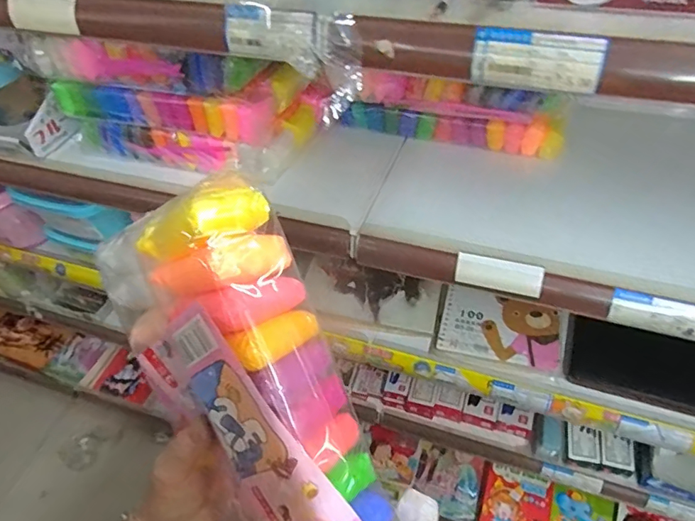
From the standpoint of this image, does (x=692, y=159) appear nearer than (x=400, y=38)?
No

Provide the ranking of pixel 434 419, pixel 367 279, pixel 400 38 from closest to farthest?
pixel 400 38
pixel 367 279
pixel 434 419

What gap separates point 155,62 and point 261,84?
0.401 ft

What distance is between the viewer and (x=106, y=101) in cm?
66.2

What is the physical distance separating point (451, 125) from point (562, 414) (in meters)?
0.433

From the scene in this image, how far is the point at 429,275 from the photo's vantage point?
57.1 centimetres

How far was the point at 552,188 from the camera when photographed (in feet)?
2.458

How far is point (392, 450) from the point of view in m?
1.203

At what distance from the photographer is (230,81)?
1.853 feet

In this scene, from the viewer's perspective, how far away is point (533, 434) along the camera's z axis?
884mm

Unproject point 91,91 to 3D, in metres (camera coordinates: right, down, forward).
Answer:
(-0.333, -0.221, 0.662)

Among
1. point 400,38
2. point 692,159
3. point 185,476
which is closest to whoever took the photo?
point 185,476

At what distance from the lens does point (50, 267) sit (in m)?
1.032

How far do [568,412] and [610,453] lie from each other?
230 mm

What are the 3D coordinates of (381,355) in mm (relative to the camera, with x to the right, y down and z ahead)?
(54, 148, 768)

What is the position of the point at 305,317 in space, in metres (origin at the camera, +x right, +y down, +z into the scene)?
(-0.022, 0.031, 0.271)

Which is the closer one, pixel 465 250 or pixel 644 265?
pixel 465 250

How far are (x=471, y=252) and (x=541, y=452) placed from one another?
0.535 meters

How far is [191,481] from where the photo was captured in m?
0.334

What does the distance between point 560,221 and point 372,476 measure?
1.979 ft

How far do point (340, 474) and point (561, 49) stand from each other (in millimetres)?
309

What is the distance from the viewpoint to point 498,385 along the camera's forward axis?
715 millimetres

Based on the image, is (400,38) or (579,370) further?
(579,370)
